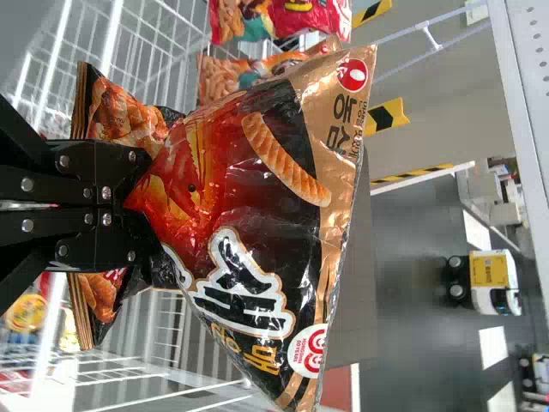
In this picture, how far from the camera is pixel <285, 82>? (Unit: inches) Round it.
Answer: The depth is 5in.
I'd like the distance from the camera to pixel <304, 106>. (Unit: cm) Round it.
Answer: Somewhere near 13cm.
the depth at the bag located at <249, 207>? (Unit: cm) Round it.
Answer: Close to 13cm.
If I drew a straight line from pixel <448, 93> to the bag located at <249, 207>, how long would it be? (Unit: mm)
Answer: Close to 1544mm.
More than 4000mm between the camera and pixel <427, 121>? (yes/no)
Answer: no
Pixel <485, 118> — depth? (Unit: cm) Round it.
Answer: About 155cm from the camera.
